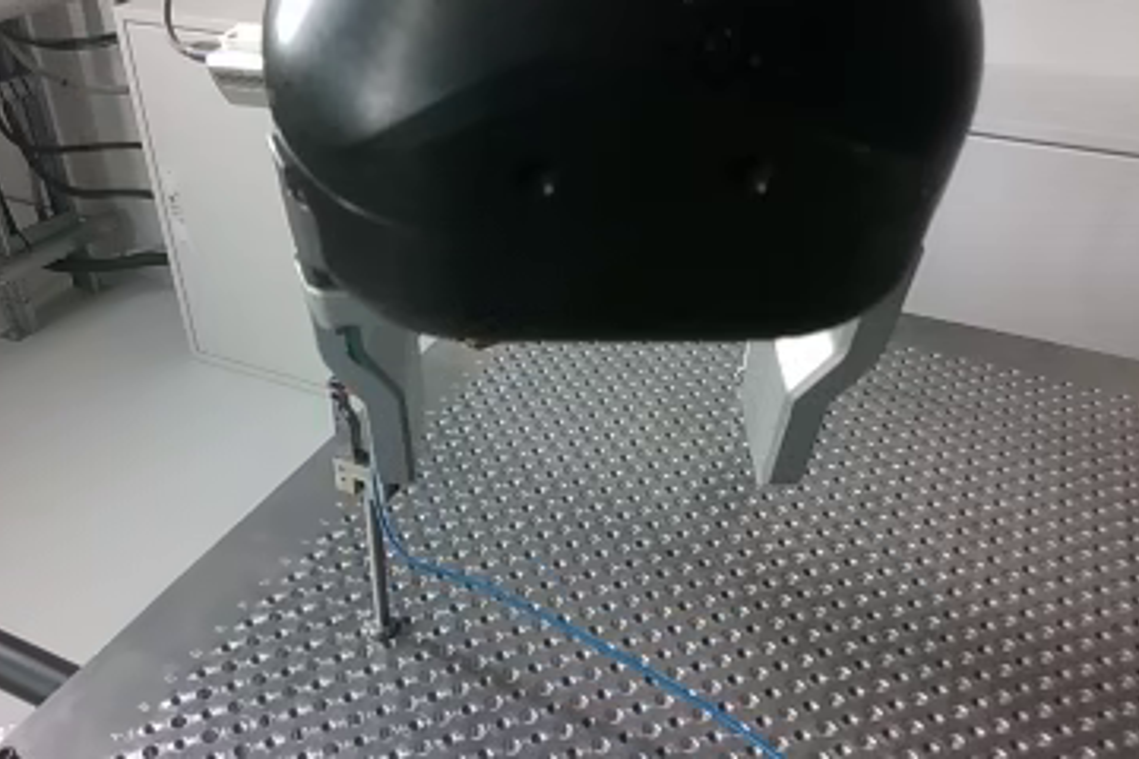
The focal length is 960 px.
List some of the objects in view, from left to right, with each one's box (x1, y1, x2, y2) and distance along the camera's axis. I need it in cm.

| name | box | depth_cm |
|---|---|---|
| black cable | [0, 28, 120, 51] | 194.0 |
| black cable | [44, 253, 168, 272] | 223.6 |
| white cabinet | [117, 3, 329, 389] | 183.6 |
| metal rod | [364, 481, 399, 642] | 54.3 |

